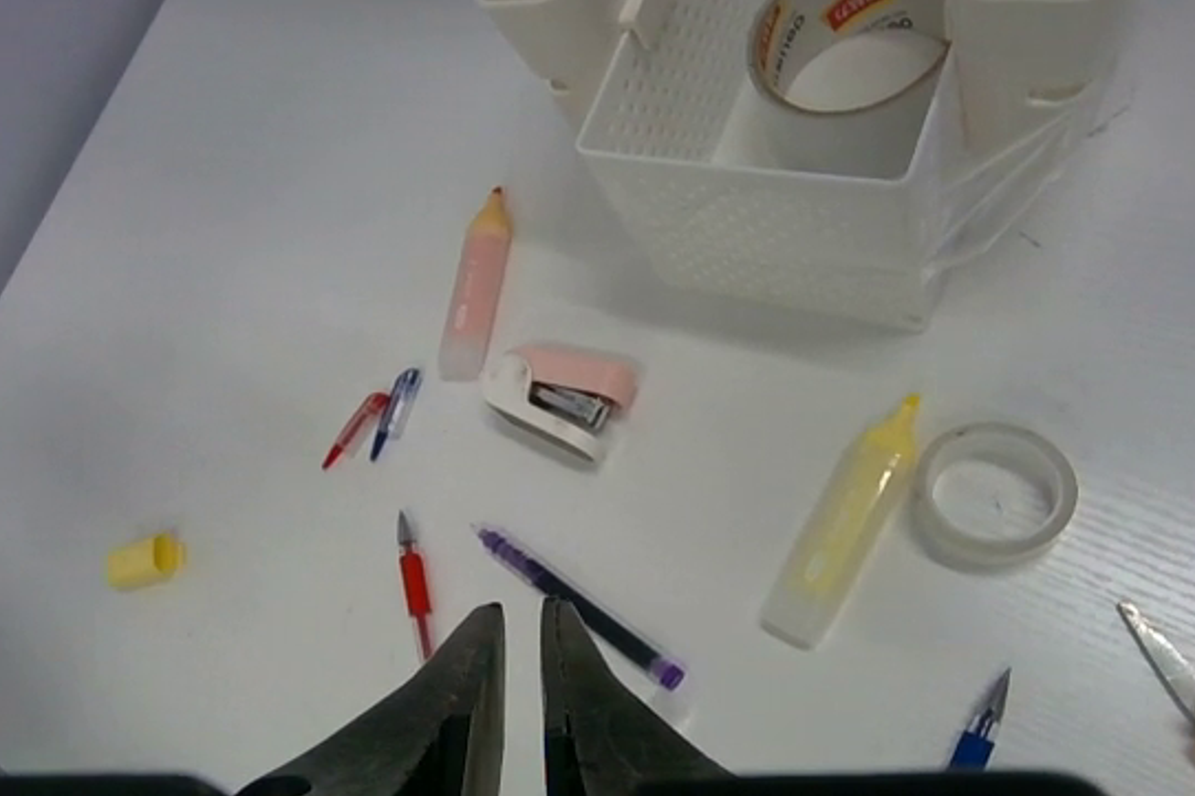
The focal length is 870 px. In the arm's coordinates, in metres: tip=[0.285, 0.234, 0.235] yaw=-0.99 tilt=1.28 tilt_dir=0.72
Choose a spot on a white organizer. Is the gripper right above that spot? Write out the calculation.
White organizer: at (733, 226)
Going straight down, the gripper lands at: (779, 742)
Offset right in the image ≈ 0.017 m (measured in the arm's xy plane; from this camera angle, the point appears left of the landing spot)
Offset up in the image ≈ 0.174 m
Image right, in the arm's axes = (cos(yaw), sin(yaw)) = (cos(-0.99), sin(-0.99)) = (0.549, -0.836)
Image up, in the arm's axes = (-sin(yaw), cos(yaw)) = (0.836, 0.549)
Move = offset right * image right + offset up * image up = 0.017 * (0.549, -0.836) + 0.174 * (0.836, 0.549) = (0.155, 0.081) m
Target = tip + move = (0.285, 0.234) + (0.155, 0.081) = (0.440, 0.315) m
Length of the move = sqrt(0.155^2 + 0.081^2) = 0.175 m
Lined up (within 0.02 m)? 0.175 >= 0.02, so no
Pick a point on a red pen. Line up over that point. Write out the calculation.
Red pen: at (413, 574)
Going straight down, the gripper lands at: (779, 742)
Offset right in the image ≈ -0.158 m
Offset up in the image ≈ 0.084 m
Image right, in the arm's axes = (cos(yaw), sin(yaw)) = (cos(-0.99), sin(-0.99)) = (0.549, -0.836)
Image up, in the arm's axes = (-sin(yaw), cos(yaw)) = (0.836, 0.549)
Move = offset right * image right + offset up * image up = -0.158 * (0.549, -0.836) + 0.084 * (0.836, 0.549) = (-0.017, 0.178) m
Target = tip + move = (0.285, 0.234) + (-0.017, 0.178) = (0.268, 0.412) m
Length of the move = sqrt((-0.017)^2 + 0.178^2) = 0.179 m
Lined up already (within 0.02 m)? 0.179 >= 0.02, so no
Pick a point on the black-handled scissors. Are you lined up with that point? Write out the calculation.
Black-handled scissors: at (1178, 678)
Going straight down, the gripper lands at: (779, 742)
Offset right in the image ≈ 0.128 m
Offset up in the image ≈ 0.011 m
Image right, in the arm's axes = (cos(yaw), sin(yaw)) = (cos(-0.99), sin(-0.99)) = (0.549, -0.836)
Image up, in the arm's axes = (-sin(yaw), cos(yaw)) = (0.836, 0.549)
Move = offset right * image right + offset up * image up = 0.128 * (0.549, -0.836) + 0.011 * (0.836, 0.549) = (0.079, -0.101) m
Target = tip + move = (0.285, 0.234) + (0.079, -0.101) = (0.364, 0.133) m
Length of the move = sqrt(0.079^2 + (-0.101)^2) = 0.128 m
Lined up (within 0.02 m)? 0.128 >= 0.02, so no
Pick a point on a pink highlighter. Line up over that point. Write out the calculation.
Pink highlighter: at (488, 237)
Going straight down, the gripper lands at: (779, 742)
Offset right in the image ≈ -0.112 m
Offset up in the image ≈ 0.250 m
Image right, in the arm's axes = (cos(yaw), sin(yaw)) = (cos(-0.99), sin(-0.99)) = (0.549, -0.836)
Image up, in the arm's axes = (-sin(yaw), cos(yaw)) = (0.836, 0.549)
Move = offset right * image right + offset up * image up = -0.112 * (0.549, -0.836) + 0.250 * (0.836, 0.549) = (0.148, 0.231) m
Target = tip + move = (0.285, 0.234) + (0.148, 0.231) = (0.433, 0.465) m
Length of the move = sqrt(0.148^2 + 0.231^2) = 0.274 m
Lined up already (within 0.02 m)? 0.274 >= 0.02, so no
